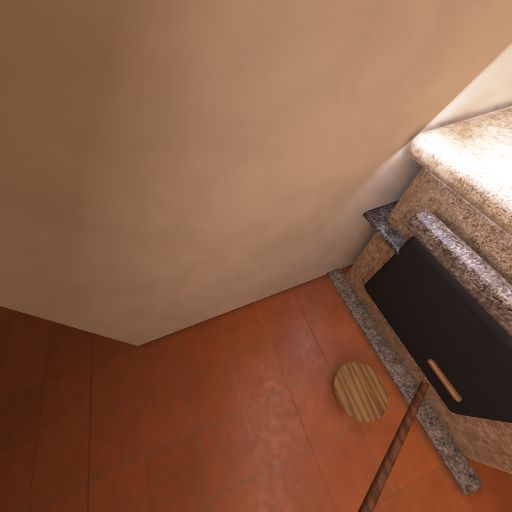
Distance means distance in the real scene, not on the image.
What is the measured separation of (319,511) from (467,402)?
1.242 metres

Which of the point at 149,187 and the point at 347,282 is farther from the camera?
the point at 347,282

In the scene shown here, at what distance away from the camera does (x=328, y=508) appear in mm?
1490

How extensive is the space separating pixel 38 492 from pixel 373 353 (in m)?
2.889

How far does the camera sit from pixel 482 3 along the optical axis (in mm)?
707

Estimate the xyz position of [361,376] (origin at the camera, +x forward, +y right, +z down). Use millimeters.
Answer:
(1734, 859, 981)

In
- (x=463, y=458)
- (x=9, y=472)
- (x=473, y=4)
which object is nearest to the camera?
(x=473, y=4)

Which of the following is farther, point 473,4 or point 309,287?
point 309,287

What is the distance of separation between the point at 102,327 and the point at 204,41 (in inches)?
69.68

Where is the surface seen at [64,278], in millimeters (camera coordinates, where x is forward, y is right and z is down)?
(1029, -926, 109)

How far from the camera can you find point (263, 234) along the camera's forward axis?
4.368 ft

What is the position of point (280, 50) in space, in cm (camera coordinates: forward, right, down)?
(61.4, 7.1, -59.3)

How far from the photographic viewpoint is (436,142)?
1017 mm

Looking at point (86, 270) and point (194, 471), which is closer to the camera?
point (86, 270)

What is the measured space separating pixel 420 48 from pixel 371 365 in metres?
2.136

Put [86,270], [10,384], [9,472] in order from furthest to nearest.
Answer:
[10,384]
[9,472]
[86,270]

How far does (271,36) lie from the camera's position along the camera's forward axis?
582 millimetres

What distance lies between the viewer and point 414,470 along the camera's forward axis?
5.139 ft

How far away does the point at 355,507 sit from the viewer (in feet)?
4.876

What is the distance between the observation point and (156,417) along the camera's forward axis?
5.920ft

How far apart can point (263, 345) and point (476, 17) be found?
225.2 cm

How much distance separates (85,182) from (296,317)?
6.466ft

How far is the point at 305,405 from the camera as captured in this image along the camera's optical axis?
1798 millimetres
